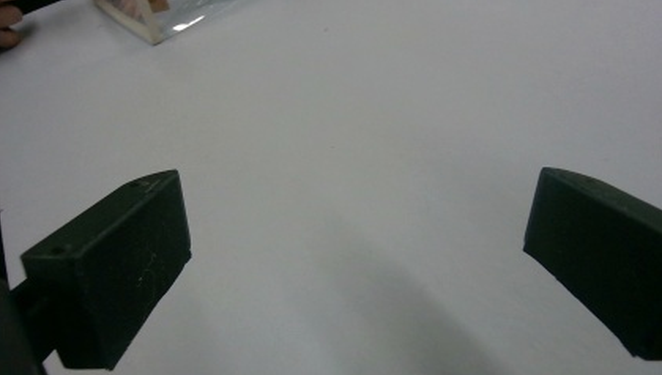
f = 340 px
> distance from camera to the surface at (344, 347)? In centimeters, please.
The camera is 13.9 centimeters from the surface at (344, 347).
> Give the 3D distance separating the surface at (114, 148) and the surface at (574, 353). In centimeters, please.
I'd say 29.4 centimeters.
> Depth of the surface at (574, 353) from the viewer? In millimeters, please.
Somewhere near 124 millimeters.
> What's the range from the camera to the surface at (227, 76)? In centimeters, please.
Its depth is about 29.1 centimeters.
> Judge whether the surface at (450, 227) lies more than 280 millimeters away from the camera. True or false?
false
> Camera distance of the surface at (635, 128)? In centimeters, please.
Approximately 18.6 centimeters.
